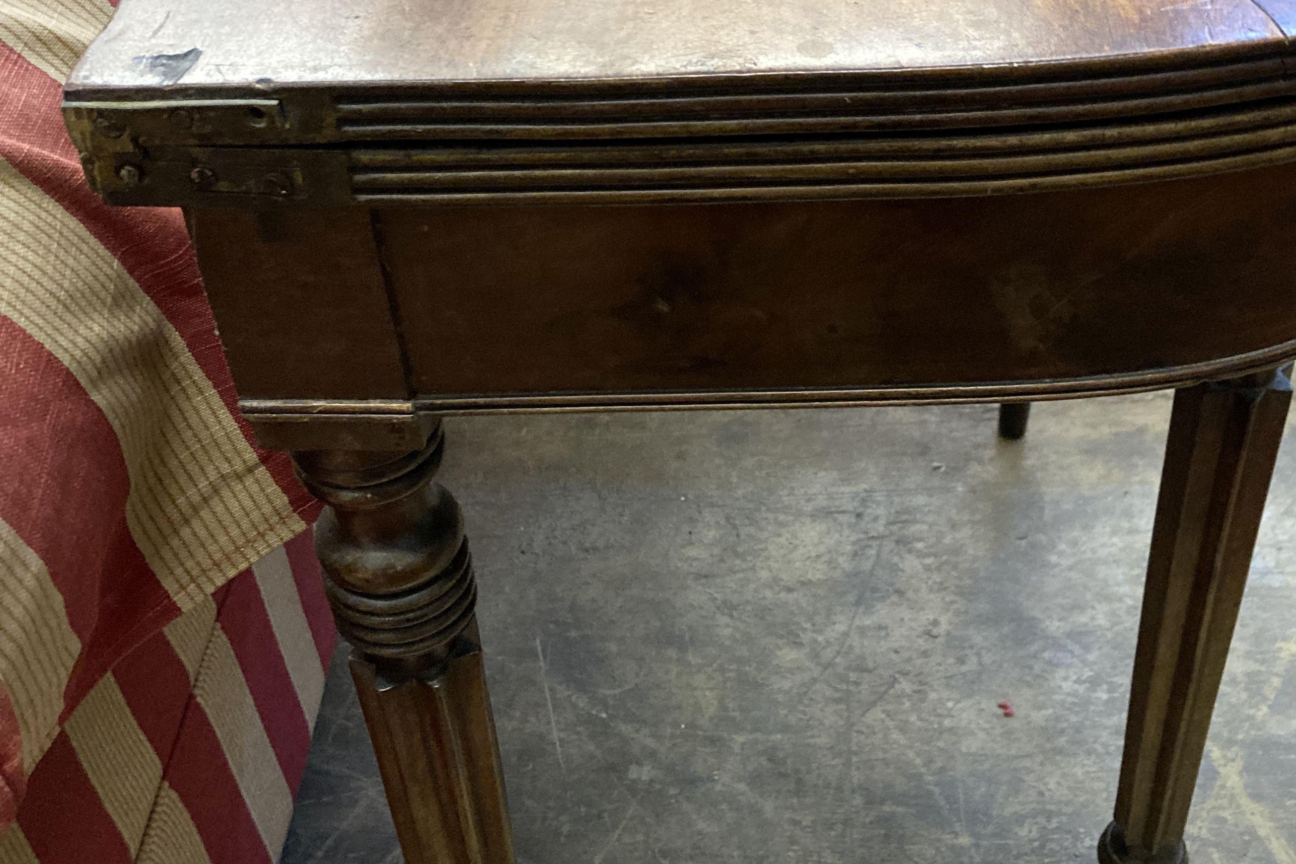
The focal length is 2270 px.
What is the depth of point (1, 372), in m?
0.851
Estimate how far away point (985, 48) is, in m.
0.766
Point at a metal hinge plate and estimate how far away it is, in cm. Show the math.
Location: (194, 164)
Edge pixels: (73, 138), (347, 174)
Span in the image = sqrt((347 - 73)^2 + (174 - 138)^2) = 276 px
Real span: about 9.3 cm
Depth = focal length * real span / span in the image = 2270 * 9.3 / 276 = 76.5 cm
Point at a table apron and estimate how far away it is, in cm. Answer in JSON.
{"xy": [796, 289], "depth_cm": 81.5}
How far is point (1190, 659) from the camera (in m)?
1.114
